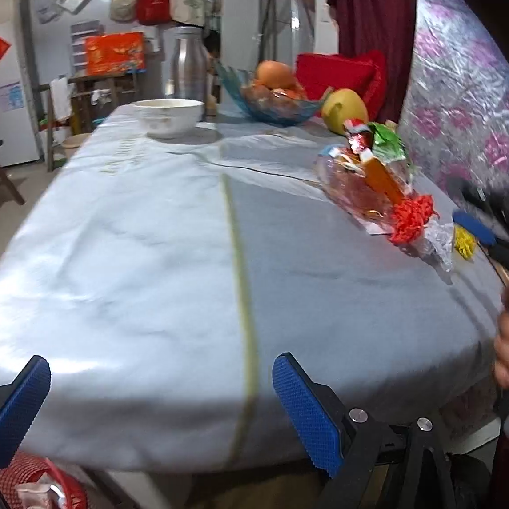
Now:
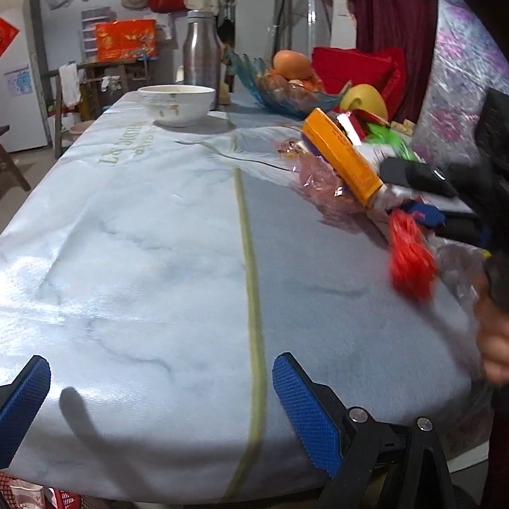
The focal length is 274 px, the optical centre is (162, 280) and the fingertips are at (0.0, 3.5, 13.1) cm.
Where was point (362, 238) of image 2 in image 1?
[341, 230]
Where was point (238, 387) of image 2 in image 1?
[234, 350]
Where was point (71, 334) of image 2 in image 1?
[85, 317]
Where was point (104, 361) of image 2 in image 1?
[115, 336]
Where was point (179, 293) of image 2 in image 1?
[179, 279]
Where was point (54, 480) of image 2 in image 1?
[71, 453]
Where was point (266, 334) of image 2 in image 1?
[256, 311]
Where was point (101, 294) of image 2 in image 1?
[111, 283]
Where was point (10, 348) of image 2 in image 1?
[29, 332]
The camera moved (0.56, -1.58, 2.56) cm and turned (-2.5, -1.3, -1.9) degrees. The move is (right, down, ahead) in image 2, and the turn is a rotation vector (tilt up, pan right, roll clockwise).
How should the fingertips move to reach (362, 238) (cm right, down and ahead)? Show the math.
Match in image 1: (341, 230)
Lens distortion: large, but it mostly cancels out here
Corrected for the turn = (341, 230) rotated by (2.5, 1.3, 1.9) degrees = (353, 223)
Shift in y = 223 - 238 = -15 px
Pixels from centre = 223 - 280 = -57 px
Depth = (focal length · move down - pixels from centre · move ahead) / shift = (274 · (-1.58) - (-57) · 2.56) / (-15) = (-432.92 - (-145.92)) / (-15) = -287 / (-15) = 19.1 cm
Right of the camera ≈ 17.5 cm
Down from the camera ≈ -3.7 cm
Offset = (right, down, depth) - fingertips = (17.5, -3.7, 19.1) - (0.0, 3.5, 13.1) = (17.5, -7.2, 6.0) cm
Would the fingertips close on that exact spot? no
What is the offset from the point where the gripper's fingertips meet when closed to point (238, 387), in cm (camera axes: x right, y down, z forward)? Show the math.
Match in image 1: (234, 350)
Lens distortion: too large to triangulate
Depth ≈ 11.9 cm
Right of the camera ≈ 3.6 cm
Down from the camera ≈ 5.1 cm
Offset = (right, down, depth) - fingertips = (3.6, 5.1, 11.9) - (0.0, 3.5, 13.1) = (3.6, 1.6, -1.2) cm
Would the fingertips close on that exact spot? maybe
